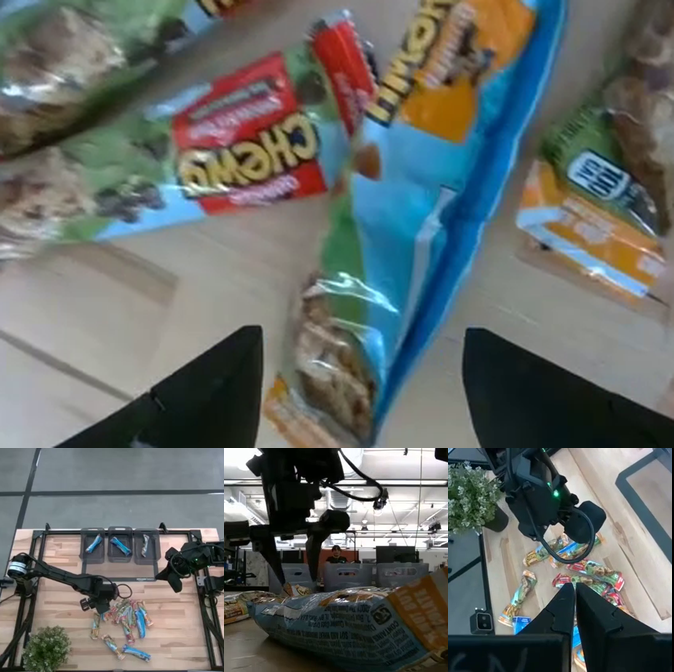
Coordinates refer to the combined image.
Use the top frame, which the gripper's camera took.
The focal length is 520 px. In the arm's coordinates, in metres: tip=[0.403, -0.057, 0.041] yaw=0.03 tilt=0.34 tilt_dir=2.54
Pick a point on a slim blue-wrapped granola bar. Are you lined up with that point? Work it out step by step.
Slim blue-wrapped granola bar: pixel (384, 312)
Where the gripper would land: (370, 337)
Offset right in the image ≈ 0.003 m
Offset up in the image ≈ 0.006 m
Image right, in the arm's axes = (cos(yaw), sin(yaw)) = (cos(0.03), sin(0.03)) = (1.000, 0.030)
Image up, in the arm's axes = (-sin(yaw), cos(yaw)) = (-0.030, 1.000)
Move = offset right · image right + offset up · image up = 0.003 · (1.000, 0.030) + 0.006 · (-0.030, 1.000) = (0.003, 0.006) m
New position = tip + move = (0.403, -0.057) + (0.003, 0.006) = (0.406, -0.051) m
Length of the move = √(0.003² + 0.006²) = 0.007 m
Lined up (within 0.02 m)? 0.007 < 0.02, so yes
